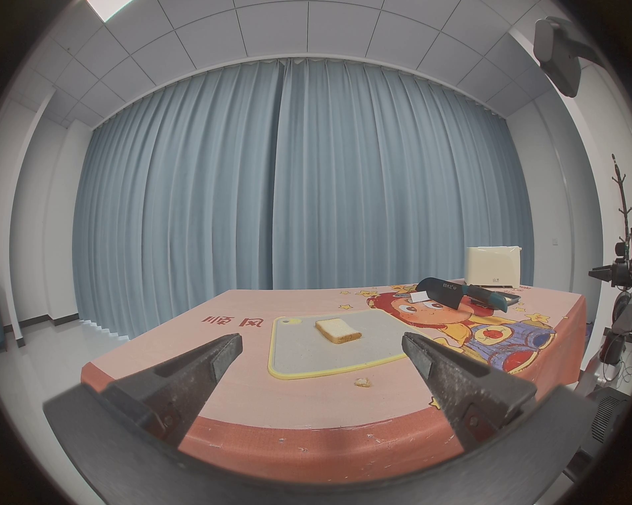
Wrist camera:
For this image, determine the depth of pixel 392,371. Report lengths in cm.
It's roughly 18.2 centimetres from the lens.
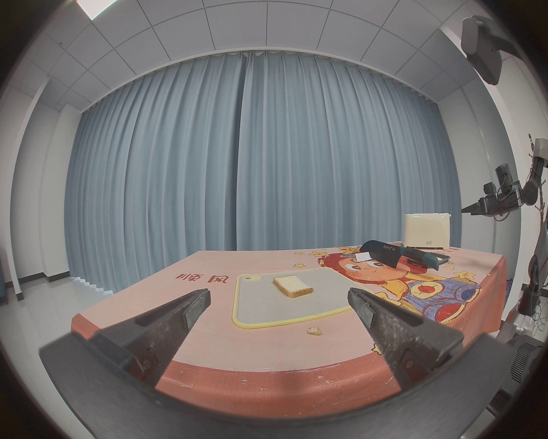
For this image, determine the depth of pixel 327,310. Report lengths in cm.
It's roughly 21.1 centimetres from the lens.
